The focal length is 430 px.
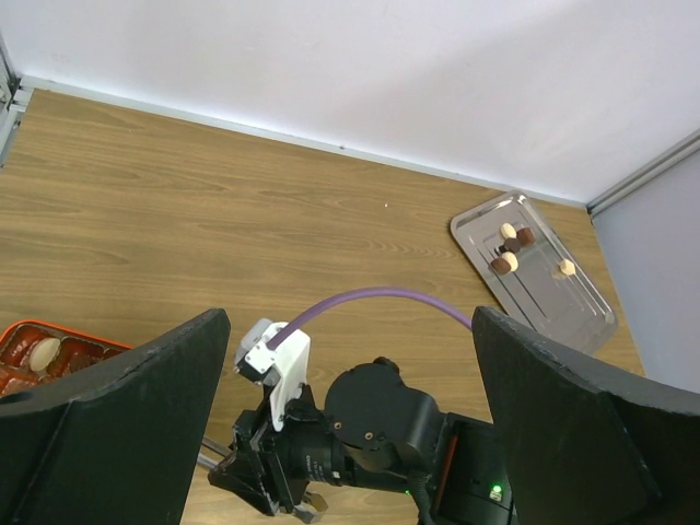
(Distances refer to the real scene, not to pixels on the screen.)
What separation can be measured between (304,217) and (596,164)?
66.2 cm

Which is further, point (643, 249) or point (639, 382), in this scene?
point (643, 249)

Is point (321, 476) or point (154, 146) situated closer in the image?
point (321, 476)

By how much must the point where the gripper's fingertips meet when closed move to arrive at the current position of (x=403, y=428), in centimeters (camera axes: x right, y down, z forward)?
(3.2, 8.3, 11.5)

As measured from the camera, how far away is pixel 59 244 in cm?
53.1

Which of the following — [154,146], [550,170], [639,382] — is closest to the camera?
[639,382]

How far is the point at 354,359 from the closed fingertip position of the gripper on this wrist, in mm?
482

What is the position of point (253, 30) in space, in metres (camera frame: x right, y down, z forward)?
(-0.140, -0.327, 0.588)

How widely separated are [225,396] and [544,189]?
832mm

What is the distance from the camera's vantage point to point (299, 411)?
0.344 meters

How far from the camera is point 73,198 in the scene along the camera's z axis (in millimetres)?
564

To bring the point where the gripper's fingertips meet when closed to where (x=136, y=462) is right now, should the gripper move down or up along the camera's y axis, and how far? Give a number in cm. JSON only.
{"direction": "down", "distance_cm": 2.3}

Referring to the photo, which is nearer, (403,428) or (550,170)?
(403,428)

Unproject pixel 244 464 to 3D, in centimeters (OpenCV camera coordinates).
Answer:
(-9.0, 16.3, 34.9)

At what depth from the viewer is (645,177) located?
0.936 metres

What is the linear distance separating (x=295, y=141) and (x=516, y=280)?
0.487 meters

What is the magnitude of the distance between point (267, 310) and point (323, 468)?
0.300 m

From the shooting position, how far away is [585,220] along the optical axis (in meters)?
1.009

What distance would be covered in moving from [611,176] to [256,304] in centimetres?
85.2

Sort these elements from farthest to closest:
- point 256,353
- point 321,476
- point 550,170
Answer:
point 550,170
point 321,476
point 256,353

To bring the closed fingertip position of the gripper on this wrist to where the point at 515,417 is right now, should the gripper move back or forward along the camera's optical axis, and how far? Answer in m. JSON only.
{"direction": "back", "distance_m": 0.039}

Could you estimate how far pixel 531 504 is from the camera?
10.2cm

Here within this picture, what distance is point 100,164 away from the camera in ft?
1.964

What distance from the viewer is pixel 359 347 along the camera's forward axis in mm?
629

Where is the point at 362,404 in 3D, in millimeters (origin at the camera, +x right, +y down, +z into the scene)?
(6, 91, 281)

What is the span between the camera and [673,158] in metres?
0.884

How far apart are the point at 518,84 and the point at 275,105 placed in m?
0.408
